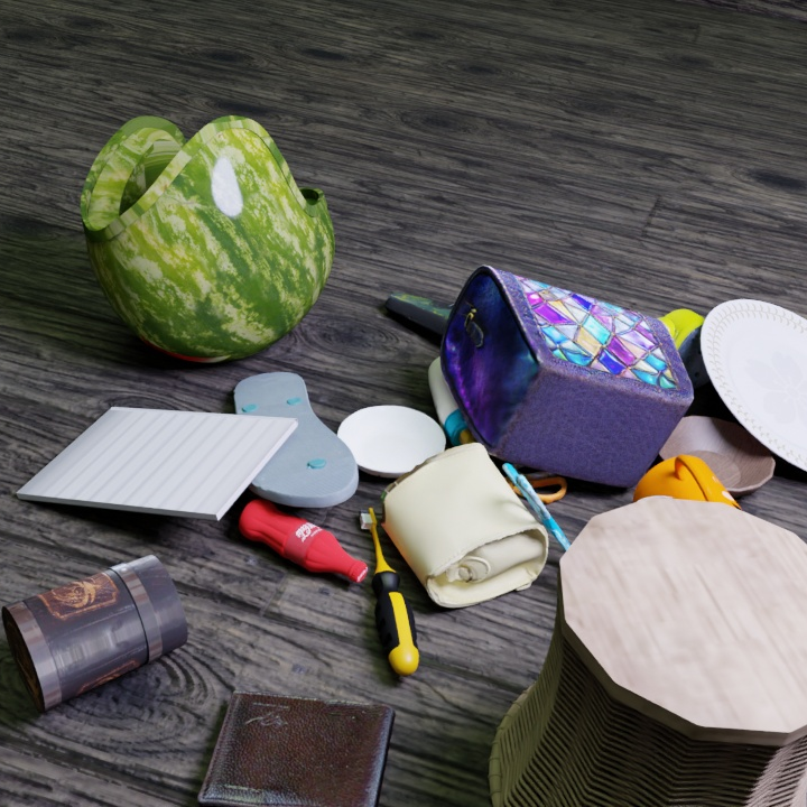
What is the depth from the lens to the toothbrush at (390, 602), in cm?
85.2
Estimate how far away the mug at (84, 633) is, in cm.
76.6
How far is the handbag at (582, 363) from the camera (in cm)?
100.7
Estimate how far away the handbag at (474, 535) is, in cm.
88.2
